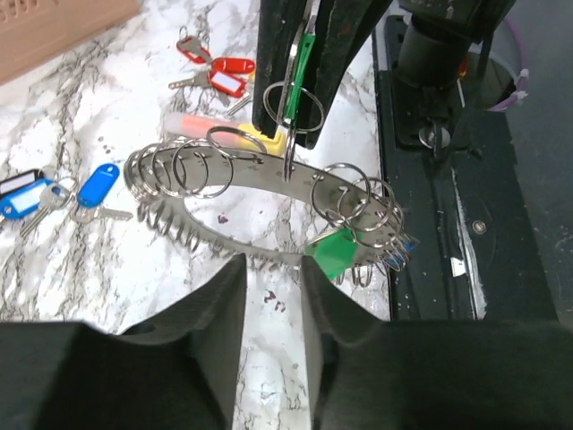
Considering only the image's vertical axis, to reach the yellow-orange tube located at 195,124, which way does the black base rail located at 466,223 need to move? up
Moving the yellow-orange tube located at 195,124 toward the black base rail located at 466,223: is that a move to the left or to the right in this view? right
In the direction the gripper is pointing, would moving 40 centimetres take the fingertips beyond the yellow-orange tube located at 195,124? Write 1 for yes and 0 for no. 1
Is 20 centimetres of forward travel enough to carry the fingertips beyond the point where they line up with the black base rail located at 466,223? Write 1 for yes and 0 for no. 1
